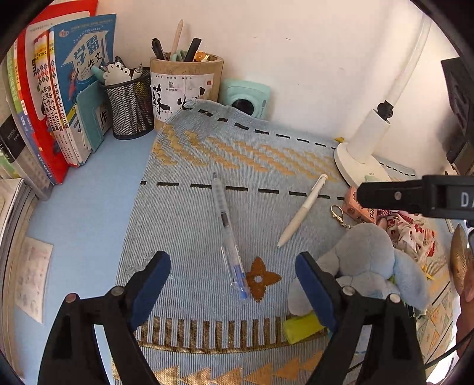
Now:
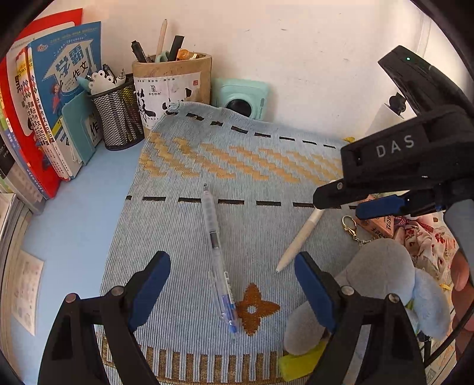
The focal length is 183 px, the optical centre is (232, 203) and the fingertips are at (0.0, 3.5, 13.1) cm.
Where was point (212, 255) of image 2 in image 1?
[224, 232]
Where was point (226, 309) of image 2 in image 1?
[238, 278]
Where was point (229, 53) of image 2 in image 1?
[237, 57]
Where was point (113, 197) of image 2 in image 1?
[127, 182]
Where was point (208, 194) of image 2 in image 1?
[218, 181]
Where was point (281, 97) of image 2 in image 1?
[281, 100]
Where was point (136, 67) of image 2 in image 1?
[154, 64]
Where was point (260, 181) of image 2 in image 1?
[261, 173]
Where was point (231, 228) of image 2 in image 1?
[237, 211]
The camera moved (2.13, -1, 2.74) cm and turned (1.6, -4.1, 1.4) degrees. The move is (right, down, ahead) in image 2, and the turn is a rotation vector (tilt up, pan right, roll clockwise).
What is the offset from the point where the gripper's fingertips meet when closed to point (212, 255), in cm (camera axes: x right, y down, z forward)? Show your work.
In image 1: (224, 232)
Lens distortion: small
With the camera's turn undone = (224, 232) rotated by (-1.6, 4.1, -1.4) degrees = (238, 237)
Shift in x = 238 - 212 = 26 px
Pixels from centre = 238 - 232 = 6 px
Depth = (focal length * move right - pixels from centre * move ahead) / shift = (183 * 2.13 - 6 * 2.74) / 26 = (389.79 - 16.44) / 26 = 373.35 / 26 = 14.4 cm
Right of the camera = (x - centre x) * depth / focal length = (212 - 232) * 14.4 / 183 = -1.6 cm
Down from the camera = (y - centre y) * depth / focal length = (255 - 203) * 14.4 / 183 = 4.1 cm
Offset = (right, down, depth) - fingertips = (-1.6, 4.1, 14.4) - (0.0, 3.5, 13.1) = (-1.6, 0.6, 1.3) cm
Between the fingers? maybe
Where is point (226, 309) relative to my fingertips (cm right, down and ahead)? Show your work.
In image 1: (238, 278)
Lens distortion: noticeable, but triangulation still works here
With the camera's turn undone = (238, 278) rotated by (-1.6, 4.1, -1.4) degrees = (253, 284)
Shift in x = 253 - 226 = 27 px
Pixels from centre = 253 - 232 = 21 px
Depth = (focal length * move right - pixels from centre * move ahead) / shift = (183 * 2.13 - 21 * 2.74) / 27 = (389.79 - 57.54) / 27 = 332.25 / 27 = 12.3 cm
Right of the camera ≈ -0.4 cm
Down from the camera ≈ 8.1 cm
Offset = (right, down, depth) - fingertips = (-0.4, 8.1, 12.3) - (0.0, 3.5, 13.1) = (-0.4, 4.6, -0.8) cm
Between the fingers? no
